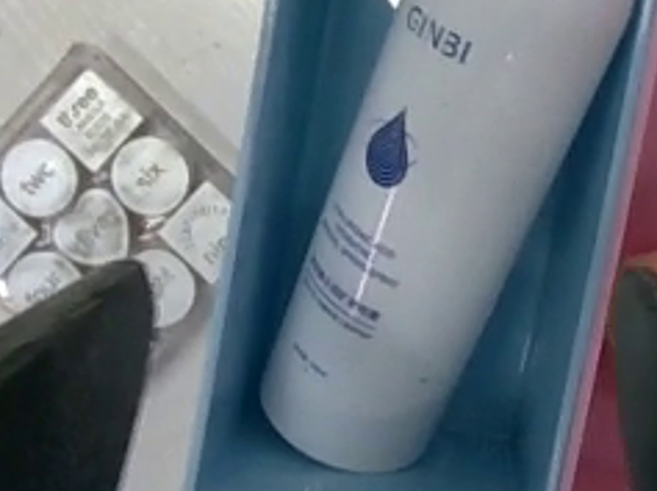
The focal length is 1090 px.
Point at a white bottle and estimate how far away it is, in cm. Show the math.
Pixel: (458, 134)
Edges: (373, 77), (565, 159)
Apparent size = sqrt((565 - 373)^2 + (159 - 77)^2) = 209 px
True size ≈ 4.2 cm
Distance from the camera = focal length * true size / apparent size = 1090 * 4.2 / 209 = 21.9 cm
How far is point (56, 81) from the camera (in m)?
0.28
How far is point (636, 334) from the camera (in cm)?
13.0
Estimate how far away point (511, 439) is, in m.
0.27
